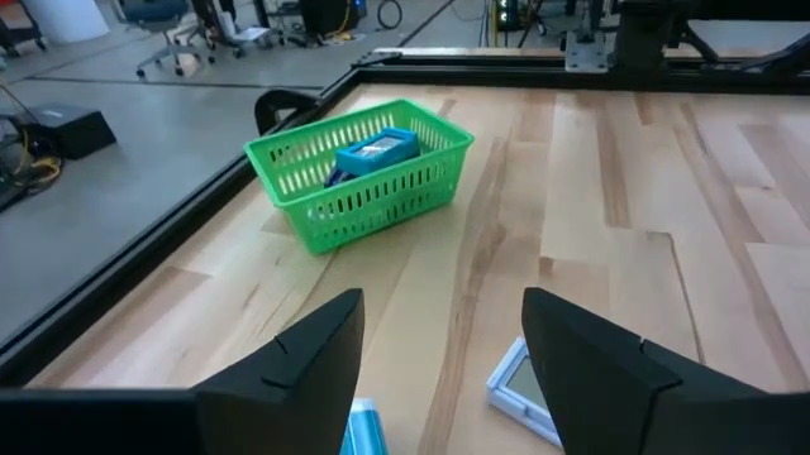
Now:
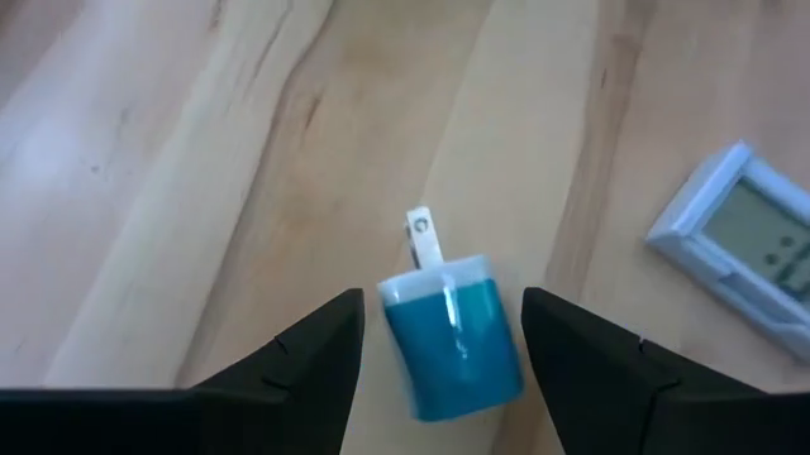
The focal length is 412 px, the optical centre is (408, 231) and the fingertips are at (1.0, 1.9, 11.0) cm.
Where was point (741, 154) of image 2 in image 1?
[519, 343]
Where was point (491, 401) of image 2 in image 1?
out of view
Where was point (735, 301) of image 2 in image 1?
[538, 428]
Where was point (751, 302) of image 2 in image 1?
[545, 426]
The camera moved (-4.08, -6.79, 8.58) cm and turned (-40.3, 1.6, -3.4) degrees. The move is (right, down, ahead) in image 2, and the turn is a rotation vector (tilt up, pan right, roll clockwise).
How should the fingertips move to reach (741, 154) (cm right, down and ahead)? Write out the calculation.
Match in image 1: (519, 343)
Lens distortion: small
Corrected for the turn = (519, 343) rotated by (40.3, -1.6, 3.4) degrees = (515, 45)
Shift in x = 515 − 741 = -226 px
Pixels from centre = 515 − 408 = 107 px
Depth = (focal length × move right − pixels from centre × move ahead) / shift = (412 × (-4.08) − 107 × 8.58) / (-226) = (-1680.96 − 918.06) / (-226) = -2599.02 / (-226) = 11.5 cm
Right of the camera = (x − centre x) × depth / focal length = (741 − 408) × 11.5 / 412 = 9.3 cm
Down from the camera = (y − centre y) × depth / focal length = (154 − 231) × 11.5 / 412 = -2.1 cm
Offset = (right, down, depth) − fingertips = (9.3, -2.1, 11.5) − (1.0, 1.9, 11.0) = (8.3, -4.0, 0.5) cm
Between the fingers? no
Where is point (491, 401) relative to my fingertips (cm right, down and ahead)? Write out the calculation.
Match in image 1: out of view, so can't triangulate
Depth ≈ 9.4 cm
Right of the camera = (x − centre x) × depth / focal length = (491 − 408) × 9.4 / 412 = 1.9 cm
Down from the camera = (y − centre y) × depth / focal length = (401 − 231) × 9.4 / 412 = 3.9 cm
Offset = (right, down, depth) − fingertips = (1.9, 3.9, 9.4) − (1.0, 1.9, 11.0) = (0.9, 2.0, -1.6) cm
Between the fingers? maybe
